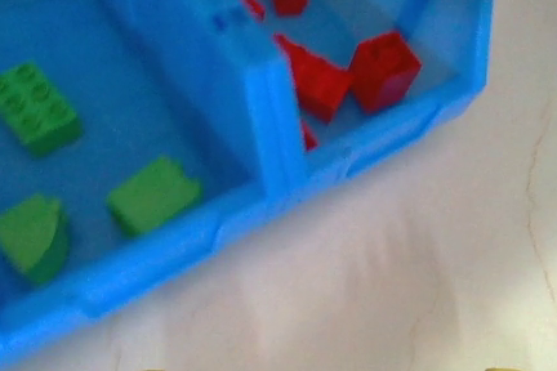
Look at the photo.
From one end to the other, the green brick at x=26, y=99 is roughly five centimetres.
Side to side, the width of the green brick at x=26, y=99 is about three centimetres.
Seen from the camera, the red square lego at x=384, y=67 lies at a depth of thirty-three centimetres.
